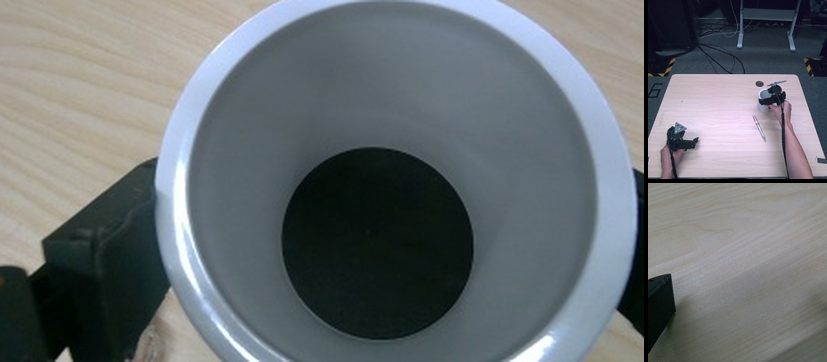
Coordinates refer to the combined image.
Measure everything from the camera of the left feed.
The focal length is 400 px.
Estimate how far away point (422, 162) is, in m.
0.133
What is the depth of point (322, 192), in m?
0.137
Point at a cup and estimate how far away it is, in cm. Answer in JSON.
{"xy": [395, 169], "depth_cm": 13.5}
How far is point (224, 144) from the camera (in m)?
0.083
